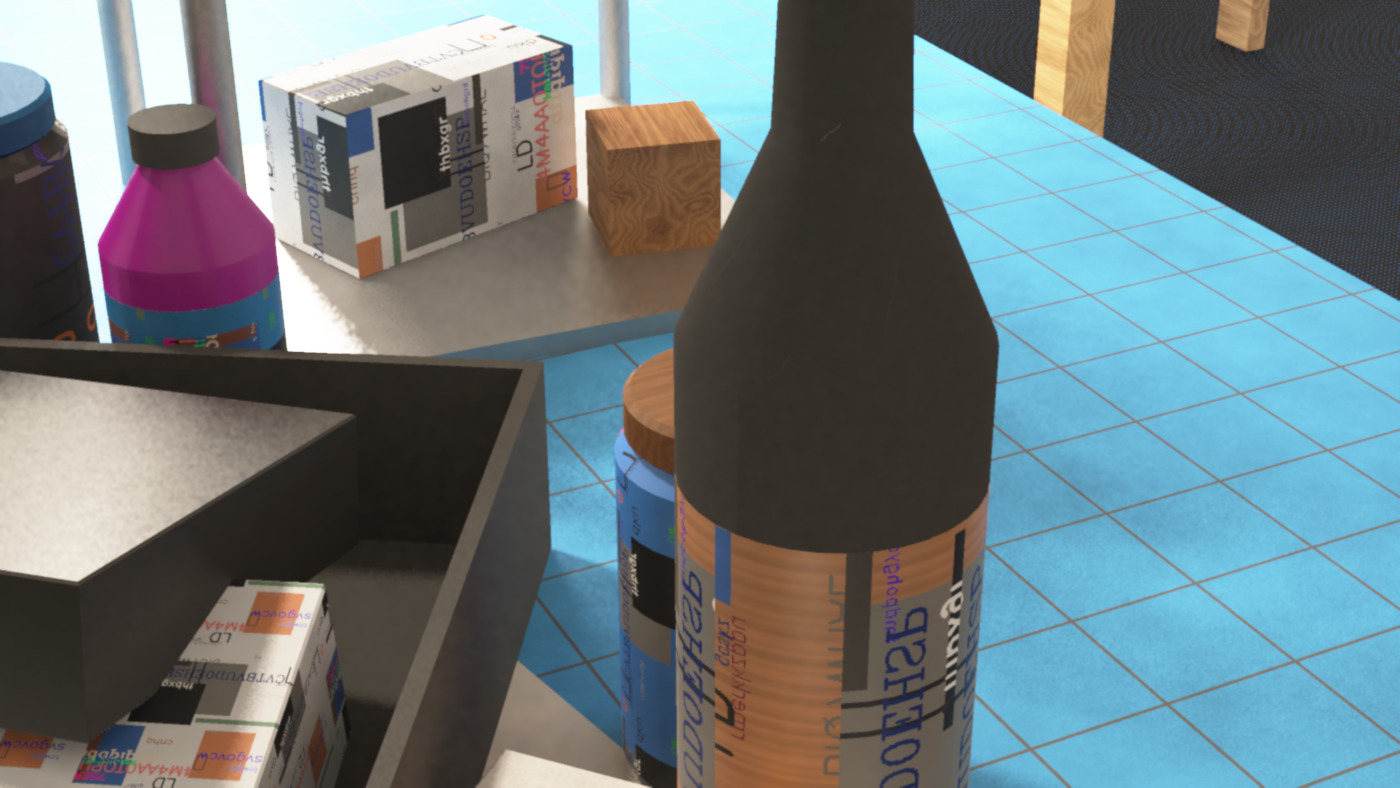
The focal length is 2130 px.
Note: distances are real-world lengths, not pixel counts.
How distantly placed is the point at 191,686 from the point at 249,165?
1.787 ft

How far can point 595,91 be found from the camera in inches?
46.55

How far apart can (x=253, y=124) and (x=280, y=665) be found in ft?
2.058

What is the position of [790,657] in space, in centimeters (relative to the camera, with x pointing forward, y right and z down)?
(49.7, 2.1, 6.2)

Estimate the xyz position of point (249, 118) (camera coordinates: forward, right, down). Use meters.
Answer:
(1.147, -0.243, -0.148)

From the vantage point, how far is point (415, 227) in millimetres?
955

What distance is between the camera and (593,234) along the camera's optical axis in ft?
3.232

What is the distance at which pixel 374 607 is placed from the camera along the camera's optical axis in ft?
2.381

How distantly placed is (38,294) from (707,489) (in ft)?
1.247

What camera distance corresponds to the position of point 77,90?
3.893 feet

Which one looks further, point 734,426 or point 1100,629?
point 1100,629

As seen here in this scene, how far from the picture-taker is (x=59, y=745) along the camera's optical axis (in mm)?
544

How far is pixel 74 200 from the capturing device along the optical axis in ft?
2.594

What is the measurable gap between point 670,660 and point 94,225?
1.719 feet

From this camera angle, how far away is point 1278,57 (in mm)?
3664

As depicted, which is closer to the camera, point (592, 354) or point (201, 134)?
point (201, 134)

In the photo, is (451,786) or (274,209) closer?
(451,786)
